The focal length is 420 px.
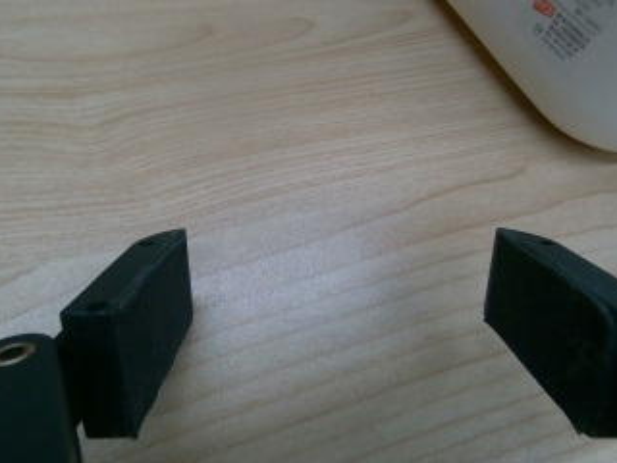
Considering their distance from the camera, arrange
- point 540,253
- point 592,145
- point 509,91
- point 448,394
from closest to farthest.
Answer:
point 540,253 < point 448,394 < point 592,145 < point 509,91

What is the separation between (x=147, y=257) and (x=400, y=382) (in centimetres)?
6.8

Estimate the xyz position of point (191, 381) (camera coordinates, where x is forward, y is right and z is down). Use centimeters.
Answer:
(9.8, -2.8, 3.6)

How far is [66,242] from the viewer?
0.110m

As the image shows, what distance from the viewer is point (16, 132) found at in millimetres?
126

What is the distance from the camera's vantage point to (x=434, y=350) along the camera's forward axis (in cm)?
11.1

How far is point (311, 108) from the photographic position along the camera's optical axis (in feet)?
0.494

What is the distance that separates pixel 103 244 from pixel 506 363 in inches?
4.45

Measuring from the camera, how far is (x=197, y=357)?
101 millimetres

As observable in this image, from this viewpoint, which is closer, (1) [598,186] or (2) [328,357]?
(2) [328,357]

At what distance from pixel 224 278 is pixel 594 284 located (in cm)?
8.2

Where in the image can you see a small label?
(575, 18)

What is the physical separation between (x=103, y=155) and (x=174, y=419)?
81 mm

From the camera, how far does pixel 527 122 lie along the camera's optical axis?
165 mm

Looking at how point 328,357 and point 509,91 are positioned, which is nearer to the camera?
point 328,357

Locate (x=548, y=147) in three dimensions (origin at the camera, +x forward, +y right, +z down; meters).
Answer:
(0.159, 0.090, -0.032)

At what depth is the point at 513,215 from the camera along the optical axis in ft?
0.457

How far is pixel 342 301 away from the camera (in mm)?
114
